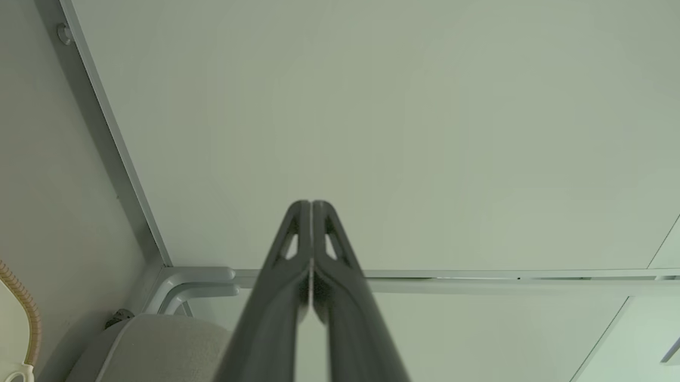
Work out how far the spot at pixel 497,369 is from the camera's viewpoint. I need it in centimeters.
About 112.8 cm from the camera.

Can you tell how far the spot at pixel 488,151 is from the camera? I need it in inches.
That's 27.7 in.

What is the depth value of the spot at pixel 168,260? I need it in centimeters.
Close to 88.4 cm.

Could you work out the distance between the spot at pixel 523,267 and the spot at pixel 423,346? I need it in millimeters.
Close to 365 mm.

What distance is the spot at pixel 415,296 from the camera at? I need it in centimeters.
The spot at pixel 415,296 sits about 93.6 cm away.

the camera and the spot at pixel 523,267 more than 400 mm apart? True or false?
true

